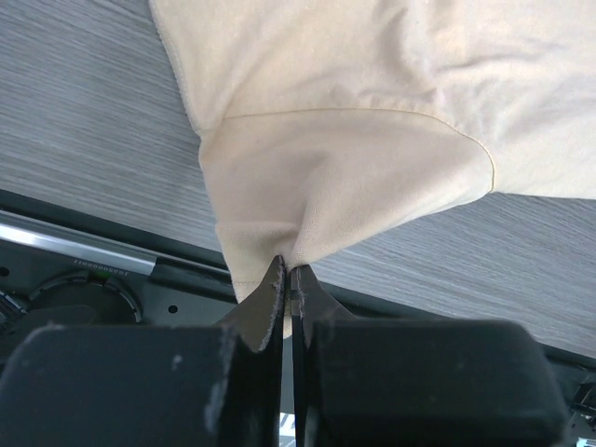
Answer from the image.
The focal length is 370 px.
distance from camera to the spot at pixel x=102, y=125? Tell me briefly.
=> Around 8.4 inches.
The spot at pixel x=474, y=192 or the spot at pixel x=466, y=256, which one's closer? Tell me briefly.
=> The spot at pixel x=474, y=192 is closest.
Looking at this photo, is the spot at pixel x=221, y=156 farther from the camera than the spot at pixel x=581, y=366? (Y/N)
=> N
Taking depth into account, what's the distance between the spot at pixel x=581, y=366 and the spot at pixel x=439, y=89? Tell me briefly.
=> My estimate is 14.3 inches.
From the spot at pixel x=102, y=125, how far is the spot at pixel x=466, y=256? Tell me briefly.
=> It comes to 11.3 inches.
What's the distance from my viewpoint to the spot at pixel x=133, y=127? Tell me briefly.
=> Around 8.5 inches.
